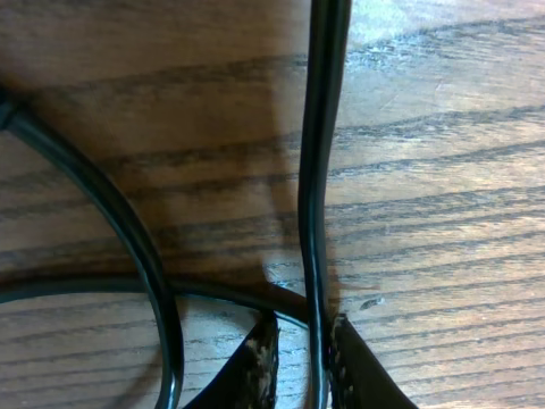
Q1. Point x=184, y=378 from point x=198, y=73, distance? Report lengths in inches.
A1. 3.1

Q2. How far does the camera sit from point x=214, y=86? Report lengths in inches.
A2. 2.9

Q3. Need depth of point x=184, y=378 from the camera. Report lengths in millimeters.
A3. 102

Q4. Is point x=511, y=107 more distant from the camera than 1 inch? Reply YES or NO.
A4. YES.

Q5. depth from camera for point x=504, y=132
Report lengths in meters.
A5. 0.079

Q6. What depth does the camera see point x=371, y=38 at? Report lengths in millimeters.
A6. 70

